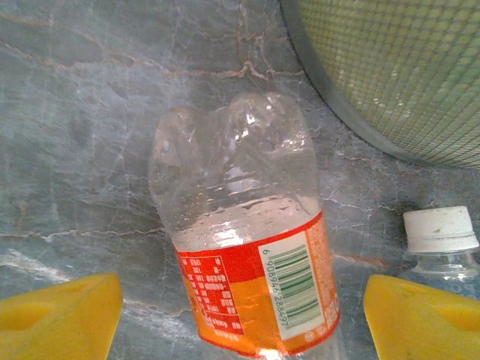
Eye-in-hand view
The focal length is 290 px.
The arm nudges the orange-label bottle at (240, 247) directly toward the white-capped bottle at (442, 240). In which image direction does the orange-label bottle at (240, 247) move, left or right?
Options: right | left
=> right
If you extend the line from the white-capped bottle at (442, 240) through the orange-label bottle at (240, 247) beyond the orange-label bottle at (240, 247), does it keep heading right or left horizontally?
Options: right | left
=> left
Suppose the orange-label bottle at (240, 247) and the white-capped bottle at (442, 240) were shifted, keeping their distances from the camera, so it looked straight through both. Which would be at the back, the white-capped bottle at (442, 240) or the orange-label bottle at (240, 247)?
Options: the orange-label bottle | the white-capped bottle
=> the white-capped bottle
